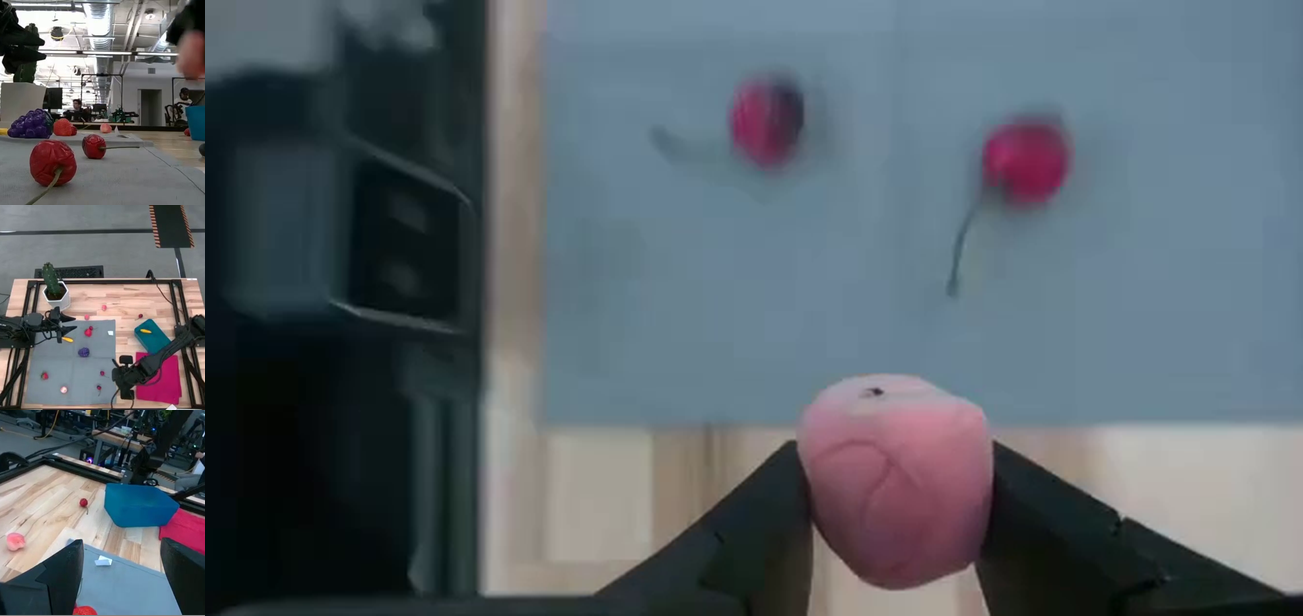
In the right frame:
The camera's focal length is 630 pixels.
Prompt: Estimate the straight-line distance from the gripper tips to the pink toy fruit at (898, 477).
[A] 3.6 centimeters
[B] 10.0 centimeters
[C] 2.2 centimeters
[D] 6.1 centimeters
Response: [C]

